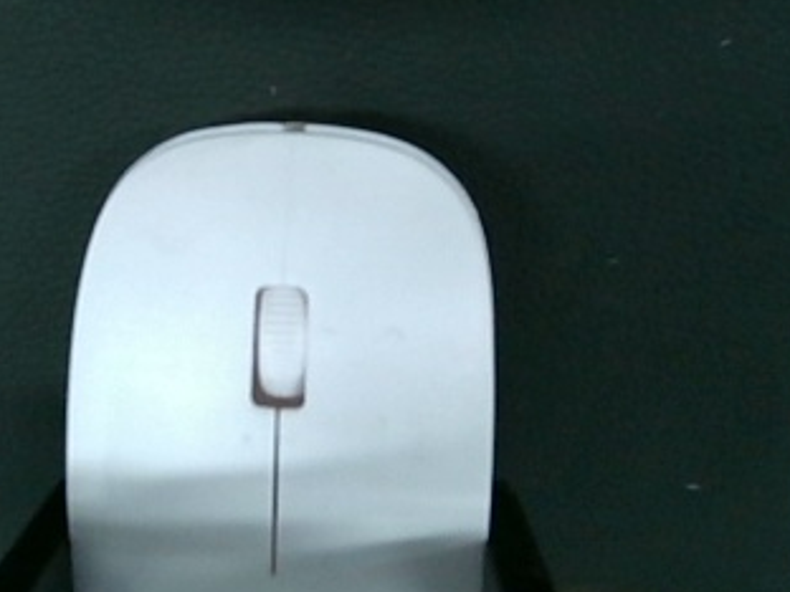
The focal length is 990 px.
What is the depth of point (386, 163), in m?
0.119
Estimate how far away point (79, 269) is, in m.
0.153
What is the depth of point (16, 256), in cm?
15.4
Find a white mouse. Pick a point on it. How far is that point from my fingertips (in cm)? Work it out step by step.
Where the fingertips would meet: pixel (283, 563), depth ≈ 16.4 cm
White mouse: pixel (282, 370), depth ≈ 11.8 cm
Forward = object depth - fingertip depth = 11.8 - 16.4 = -4.6 cm
Right of the fingertips ≈ 0.3 cm
Down from the fingertips ≈ -4.1 cm
Straight-line distance = √(forward² + right² + down²) = √((-4.6)² + 0.3² + (-4.1)²) = 6.2 cm
